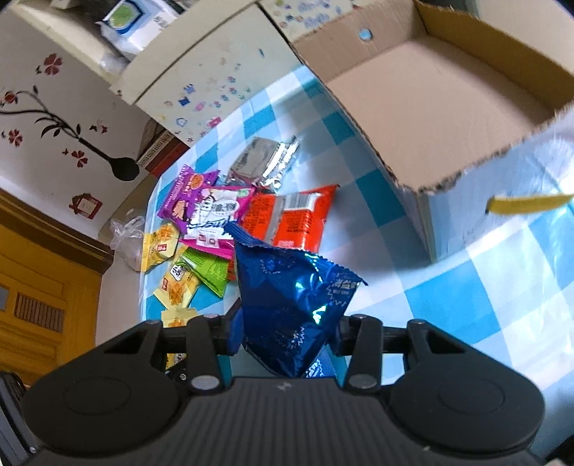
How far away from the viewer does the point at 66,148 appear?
2.539 ft

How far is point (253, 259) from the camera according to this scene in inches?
4.82

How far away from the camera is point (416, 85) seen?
0.737 ft

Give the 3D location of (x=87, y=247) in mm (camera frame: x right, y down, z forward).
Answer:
(-982, 30, 1075)

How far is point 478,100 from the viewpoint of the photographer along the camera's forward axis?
175mm

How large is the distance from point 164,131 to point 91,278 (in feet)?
3.334

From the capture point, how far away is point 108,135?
81.4 centimetres

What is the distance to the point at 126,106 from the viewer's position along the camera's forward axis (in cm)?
75.1

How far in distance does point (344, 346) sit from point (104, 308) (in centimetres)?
134.1

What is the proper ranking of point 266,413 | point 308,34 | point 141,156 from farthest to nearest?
point 141,156 → point 308,34 → point 266,413

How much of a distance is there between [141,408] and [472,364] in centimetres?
8.3

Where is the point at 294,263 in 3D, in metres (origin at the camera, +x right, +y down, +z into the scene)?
(0.004, 0.009, 0.112)

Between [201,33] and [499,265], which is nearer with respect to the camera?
[499,265]

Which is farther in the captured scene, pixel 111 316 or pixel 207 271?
pixel 111 316

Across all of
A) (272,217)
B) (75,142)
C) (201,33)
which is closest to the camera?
(272,217)

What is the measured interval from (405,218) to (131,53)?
1.478 feet

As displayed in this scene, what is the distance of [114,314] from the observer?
0.966m

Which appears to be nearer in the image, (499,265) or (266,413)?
(266,413)

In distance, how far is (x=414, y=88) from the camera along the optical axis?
225 millimetres

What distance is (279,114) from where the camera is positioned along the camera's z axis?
346 mm

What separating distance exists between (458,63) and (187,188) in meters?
0.375

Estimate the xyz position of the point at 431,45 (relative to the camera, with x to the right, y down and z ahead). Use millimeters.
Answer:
(188, -250, 233)

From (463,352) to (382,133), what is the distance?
0.710 feet
